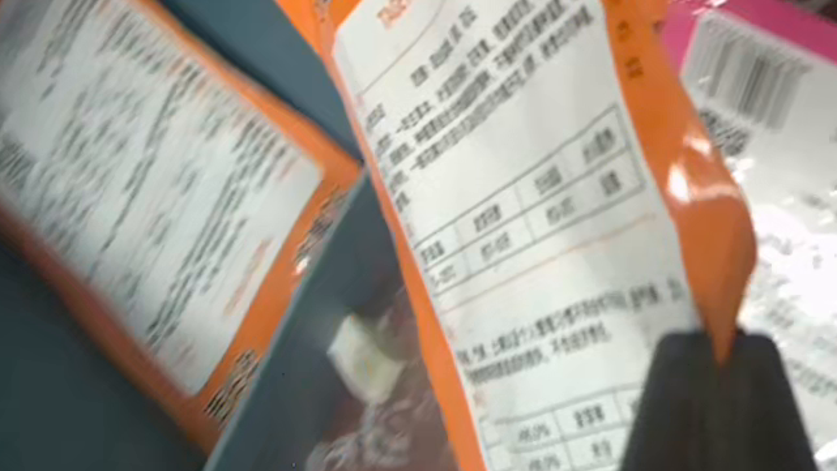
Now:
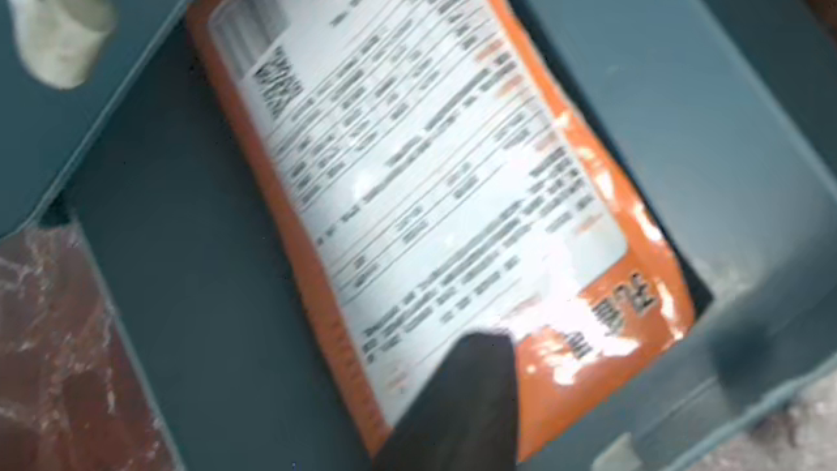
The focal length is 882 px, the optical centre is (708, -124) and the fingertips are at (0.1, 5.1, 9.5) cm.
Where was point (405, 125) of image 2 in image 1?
[129, 153]
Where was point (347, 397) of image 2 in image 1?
[149, 390]
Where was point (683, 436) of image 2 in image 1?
[363, 271]
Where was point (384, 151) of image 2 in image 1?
[119, 181]
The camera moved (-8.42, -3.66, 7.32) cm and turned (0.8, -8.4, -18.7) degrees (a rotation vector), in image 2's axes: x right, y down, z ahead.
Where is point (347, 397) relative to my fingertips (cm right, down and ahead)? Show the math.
Match in image 1: (149, 390)
Lens distortion: small
Corrected for the turn = (149, 390) rotated by (-0.8, 8.4, 18.7) degrees = (190, 190)
Parallax in y = 190 - 397 = -207 px
Pixels from centre = 190 - (-124) = 314 px
Depth = (focal length · move down - pixels from centre · move ahead) / parallax = (882 · (-3.66) - 314 · 7.32) / (-207) = (-3228.12 - 2298.48) / (-207) = -5526.6 / (-207) = 26.7 cm
Right of the camera ≈ -10.9 cm
Down from the camera ≈ 14.8 cm
Offset = (right, down, depth) - fingertips = (-10.9, 14.8, 26.7) - (0.1, 5.1, 9.5) = (-11.0, 9.7, 17.2) cm
Would the fingertips close on that exact spot? no
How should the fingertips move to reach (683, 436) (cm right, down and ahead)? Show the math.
Match in image 1: (363, 271)
Lens distortion: small
Corrected for the turn = (363, 271) rotated by (-0.8, 8.4, 18.7) degrees = (399, 159)
Parallax in x = 399 - 683 = -284 px
Pixels from centre = 399 - 708 = -309 px
Depth = (focal length · move right - pixels from centre · move ahead) / parallax = (882 · (-8.42) - (-309) · 7.32) / (-284) = (-7426.44 - (-2261.88)) / (-284) = -5164.56 / (-284) = 18.2 cm
Right of the camera ≈ -0.5 cm
Down from the camera ≈ 10.8 cm
Offset = (right, down, depth) - fingertips = (-0.5, 10.8, 18.2) - (0.1, 5.1, 9.5) = (-0.6, 5.7, 8.7) cm
Would the fingertips close on that exact spot? no
